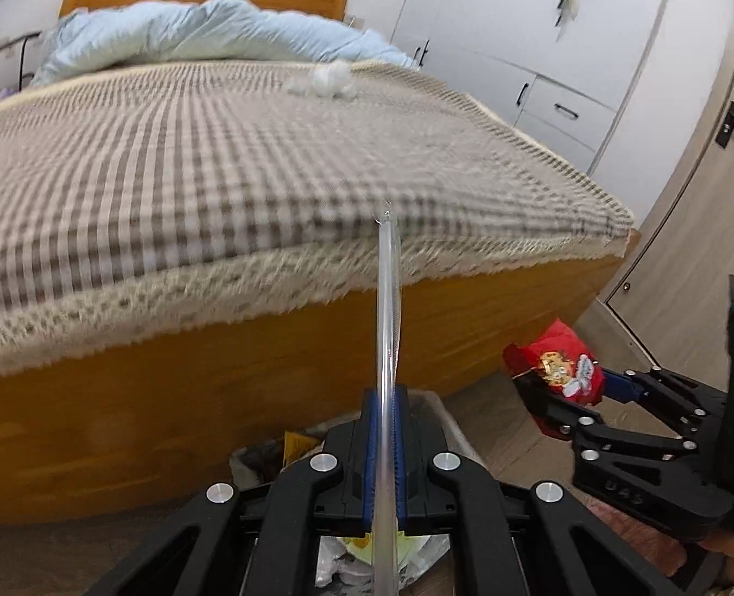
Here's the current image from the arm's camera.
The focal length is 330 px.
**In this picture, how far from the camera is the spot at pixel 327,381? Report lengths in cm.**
28.9 centimeters

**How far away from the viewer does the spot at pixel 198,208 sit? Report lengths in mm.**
156 millimeters

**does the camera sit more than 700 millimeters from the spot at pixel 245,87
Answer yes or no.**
no

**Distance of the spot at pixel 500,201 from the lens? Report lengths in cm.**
28.6 centimeters

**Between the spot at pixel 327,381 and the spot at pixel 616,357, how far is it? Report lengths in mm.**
1122 millimeters

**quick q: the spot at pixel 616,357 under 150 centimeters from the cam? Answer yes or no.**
yes

